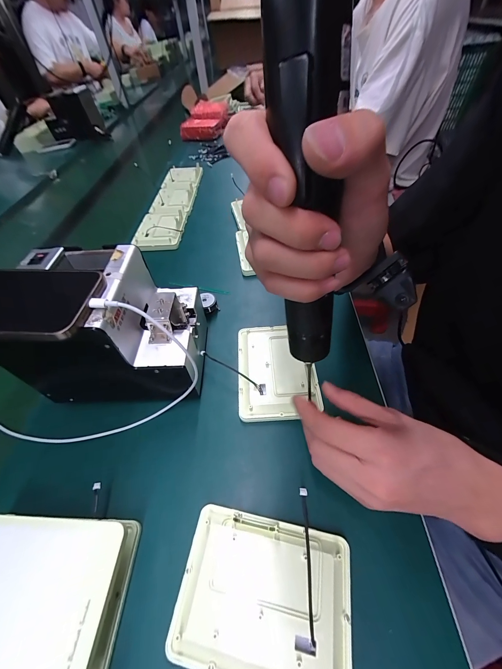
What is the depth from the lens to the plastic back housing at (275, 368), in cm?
34.1
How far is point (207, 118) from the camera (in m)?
1.014
